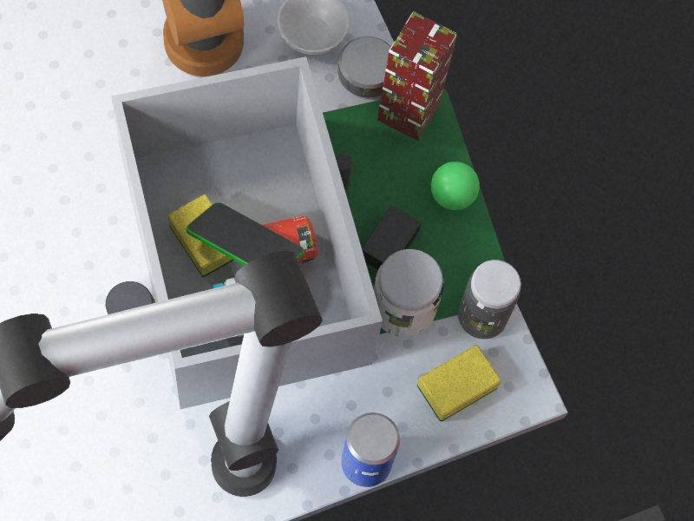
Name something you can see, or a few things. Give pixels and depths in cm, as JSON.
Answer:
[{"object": "bowl", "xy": [313, 24], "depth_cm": 221.7}, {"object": "box", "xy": [415, 75], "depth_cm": 200.5}]

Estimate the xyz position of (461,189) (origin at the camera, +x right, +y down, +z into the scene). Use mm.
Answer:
(156, -96, 2068)

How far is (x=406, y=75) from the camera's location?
201.9cm

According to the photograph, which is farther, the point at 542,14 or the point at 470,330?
the point at 542,14

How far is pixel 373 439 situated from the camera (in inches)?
73.47

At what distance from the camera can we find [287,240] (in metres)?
2.01

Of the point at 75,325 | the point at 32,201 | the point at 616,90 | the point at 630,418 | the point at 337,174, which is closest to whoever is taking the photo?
the point at 75,325

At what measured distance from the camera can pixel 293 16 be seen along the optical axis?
221.1 cm

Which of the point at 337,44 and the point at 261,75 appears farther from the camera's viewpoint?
the point at 337,44

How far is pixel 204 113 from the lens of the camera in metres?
2.05

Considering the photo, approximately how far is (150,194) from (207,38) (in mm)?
233

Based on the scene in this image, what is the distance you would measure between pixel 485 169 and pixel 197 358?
130.3cm

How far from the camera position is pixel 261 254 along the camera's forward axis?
6.503 ft

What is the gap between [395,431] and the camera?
1872 millimetres

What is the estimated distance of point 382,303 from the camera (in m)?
1.98

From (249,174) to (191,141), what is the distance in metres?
0.09

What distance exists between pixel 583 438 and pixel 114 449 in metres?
1.14

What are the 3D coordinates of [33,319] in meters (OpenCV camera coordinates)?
(-0.296, 0.056, 1.441)
